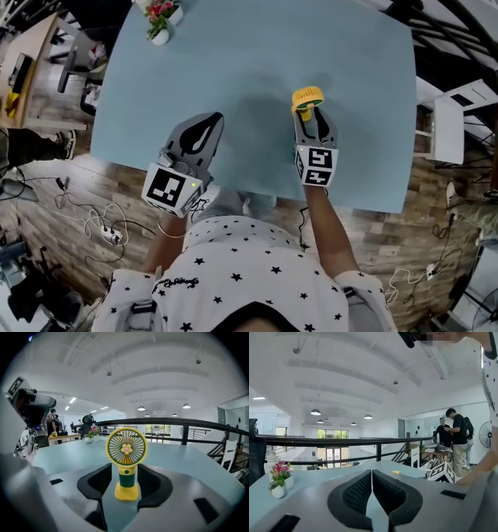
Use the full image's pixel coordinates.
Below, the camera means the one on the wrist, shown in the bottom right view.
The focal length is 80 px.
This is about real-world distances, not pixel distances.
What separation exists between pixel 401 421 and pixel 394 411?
3.148 feet

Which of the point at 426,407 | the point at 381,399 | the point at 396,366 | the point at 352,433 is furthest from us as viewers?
the point at 352,433

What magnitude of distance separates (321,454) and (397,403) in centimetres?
771.9

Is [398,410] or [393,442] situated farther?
[398,410]

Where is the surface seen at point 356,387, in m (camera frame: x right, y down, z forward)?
(-0.896, -2.443, 3.839)

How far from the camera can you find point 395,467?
710 mm

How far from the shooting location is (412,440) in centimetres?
157.5

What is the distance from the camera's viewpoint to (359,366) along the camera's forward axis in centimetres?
250.7

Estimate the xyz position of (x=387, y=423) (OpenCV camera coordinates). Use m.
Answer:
(1.016, -0.607, 5.325)

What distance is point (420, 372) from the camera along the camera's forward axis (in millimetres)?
2450

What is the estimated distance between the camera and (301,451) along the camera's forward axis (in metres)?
4.315

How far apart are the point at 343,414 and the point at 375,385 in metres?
3.788

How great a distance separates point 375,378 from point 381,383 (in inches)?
18.39

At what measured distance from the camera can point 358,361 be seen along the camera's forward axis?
85.90 inches

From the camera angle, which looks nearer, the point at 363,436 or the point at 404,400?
the point at 404,400

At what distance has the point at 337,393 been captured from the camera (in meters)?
3.826

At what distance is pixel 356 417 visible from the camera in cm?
692.7
